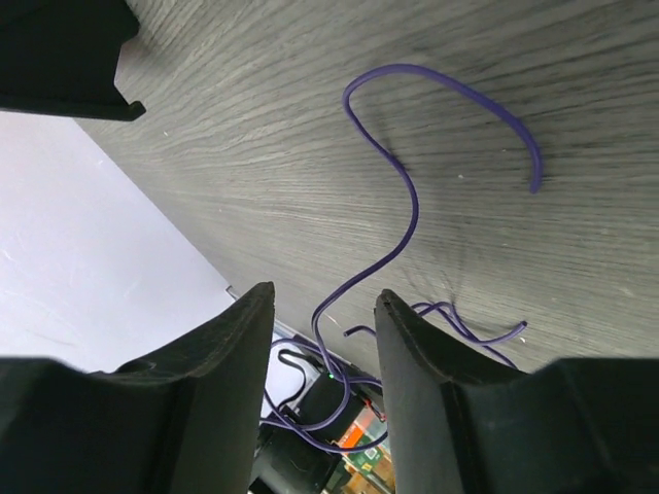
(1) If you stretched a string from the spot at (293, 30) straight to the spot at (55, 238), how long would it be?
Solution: 56.2 centimetres.
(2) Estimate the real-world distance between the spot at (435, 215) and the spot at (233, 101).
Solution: 9.6 centimetres.
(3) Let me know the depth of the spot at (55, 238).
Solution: 53.8 centimetres.
